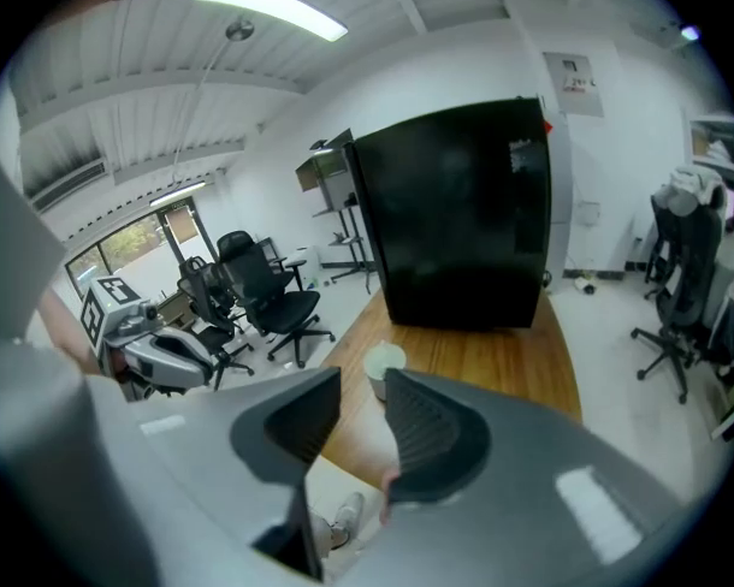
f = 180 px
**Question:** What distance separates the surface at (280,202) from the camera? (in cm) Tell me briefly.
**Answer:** Looks like 288 cm.

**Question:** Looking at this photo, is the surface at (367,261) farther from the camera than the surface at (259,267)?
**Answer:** Yep

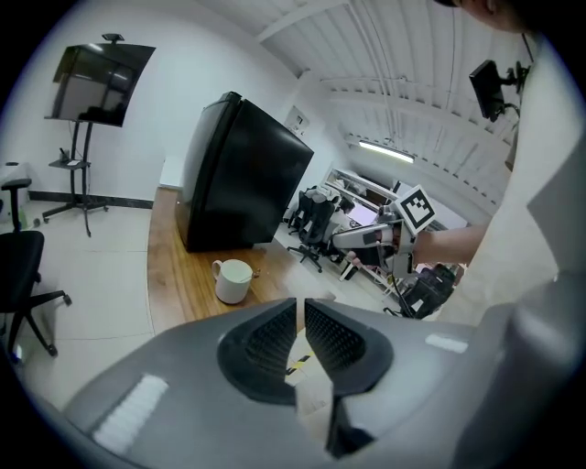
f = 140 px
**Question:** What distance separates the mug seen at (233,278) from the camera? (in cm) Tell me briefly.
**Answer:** Looks like 30 cm.

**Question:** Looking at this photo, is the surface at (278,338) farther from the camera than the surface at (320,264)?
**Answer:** Nope

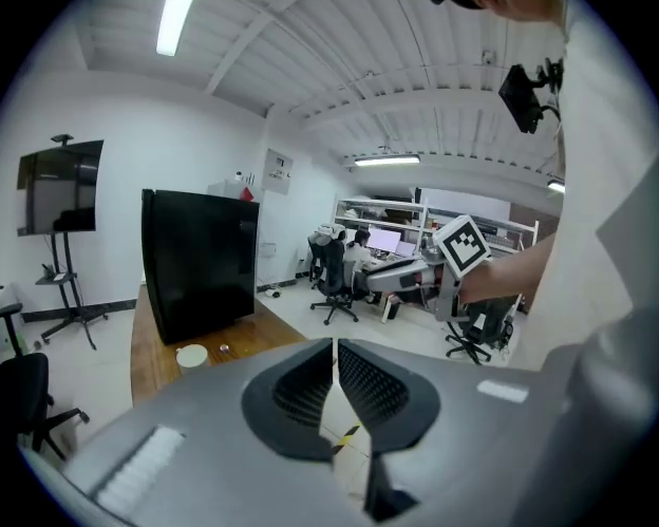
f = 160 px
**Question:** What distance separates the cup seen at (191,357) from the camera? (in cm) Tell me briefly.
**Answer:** Looks like 29 cm.

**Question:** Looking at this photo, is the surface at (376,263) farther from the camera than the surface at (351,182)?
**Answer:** Nope

